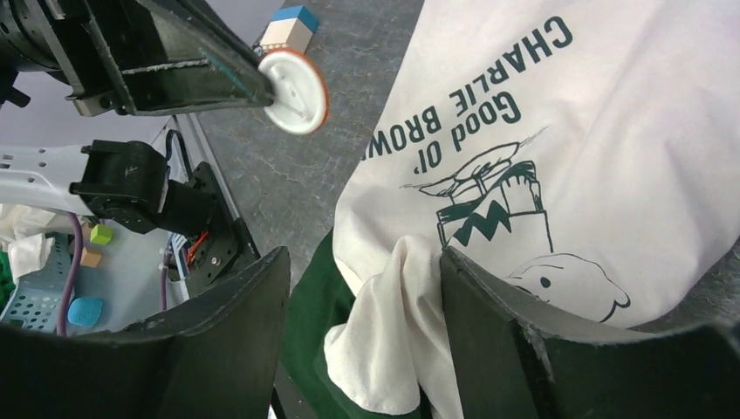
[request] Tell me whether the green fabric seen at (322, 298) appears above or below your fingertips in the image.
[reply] below
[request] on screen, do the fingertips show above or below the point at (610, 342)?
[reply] above
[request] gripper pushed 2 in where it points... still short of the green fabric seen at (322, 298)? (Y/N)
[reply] Y
